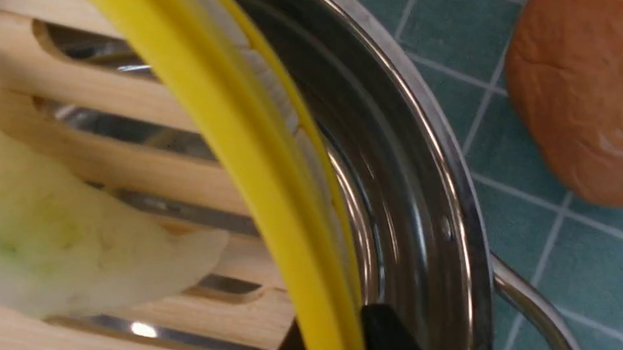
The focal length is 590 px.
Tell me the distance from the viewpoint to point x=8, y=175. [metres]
0.104m
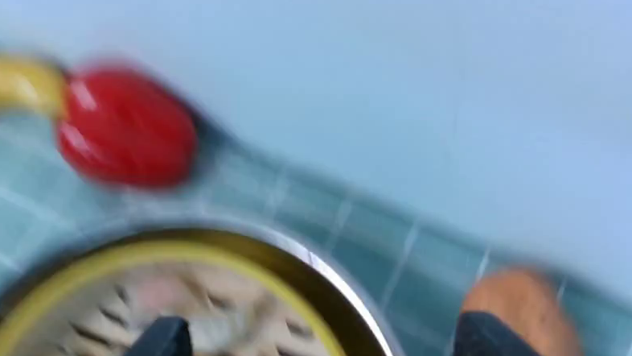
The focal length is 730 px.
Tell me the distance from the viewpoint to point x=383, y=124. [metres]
0.403m
